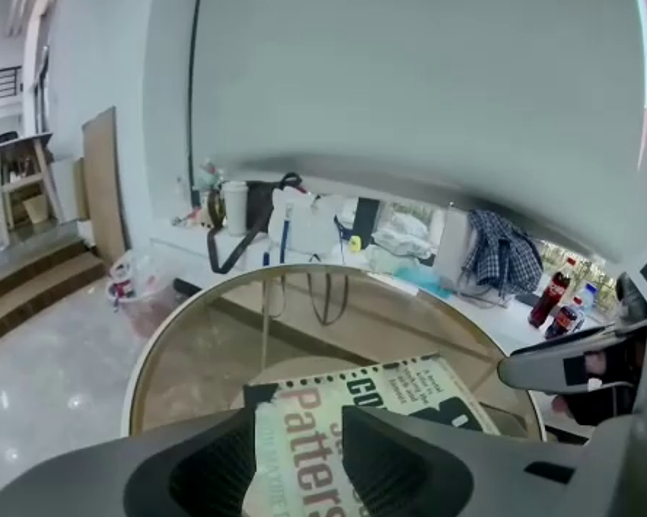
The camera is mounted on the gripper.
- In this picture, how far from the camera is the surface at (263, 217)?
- The surface at (263, 217) sits about 81.1 cm away.
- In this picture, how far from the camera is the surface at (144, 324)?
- The surface at (144, 324) sits about 68.8 cm away.
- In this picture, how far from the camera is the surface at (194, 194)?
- The surface at (194, 194) sits about 109.6 cm away.
